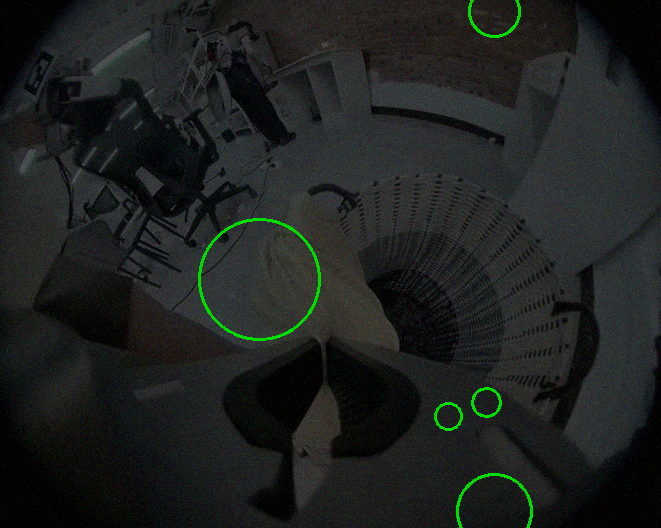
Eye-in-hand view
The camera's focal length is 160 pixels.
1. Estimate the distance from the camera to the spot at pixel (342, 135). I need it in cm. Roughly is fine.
Around 120 centimeters.
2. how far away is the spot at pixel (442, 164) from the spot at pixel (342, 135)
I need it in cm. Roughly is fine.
Around 90 centimeters.
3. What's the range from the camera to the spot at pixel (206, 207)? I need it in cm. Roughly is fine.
Around 86 centimeters.
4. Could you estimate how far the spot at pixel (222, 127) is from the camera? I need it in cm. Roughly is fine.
Around 246 centimeters.
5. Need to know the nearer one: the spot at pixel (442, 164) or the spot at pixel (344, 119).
The spot at pixel (442, 164).
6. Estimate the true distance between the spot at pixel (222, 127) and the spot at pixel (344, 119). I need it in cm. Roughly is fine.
Around 331 centimeters.
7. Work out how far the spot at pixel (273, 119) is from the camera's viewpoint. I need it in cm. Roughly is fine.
Around 117 centimeters.
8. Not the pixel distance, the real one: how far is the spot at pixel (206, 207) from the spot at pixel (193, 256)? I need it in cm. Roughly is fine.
Around 35 centimeters.
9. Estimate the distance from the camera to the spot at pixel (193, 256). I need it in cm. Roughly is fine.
Around 90 centimeters.
